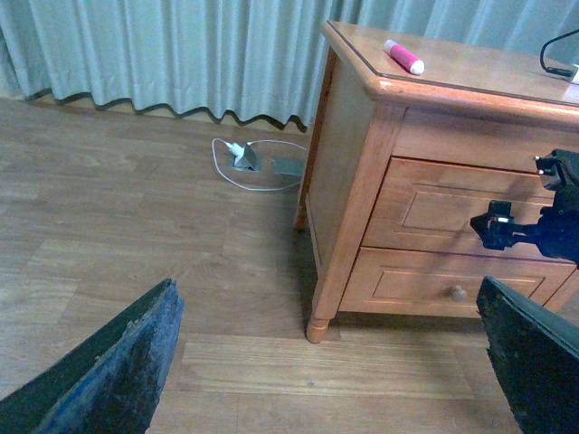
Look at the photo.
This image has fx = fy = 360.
the pink marker seen at (404,56) vs the surface at (60,136) closest: the pink marker seen at (404,56)
measured depth of the surface at (128,312): 3.2 inches
the surface at (122,152) or the surface at (234,368) in front: the surface at (234,368)
the surface at (225,404) distance from lens: 23.2 inches
the surface at (276,395) observed depth: 24.2 inches
measured depth of the surface at (536,129): 17.1 inches
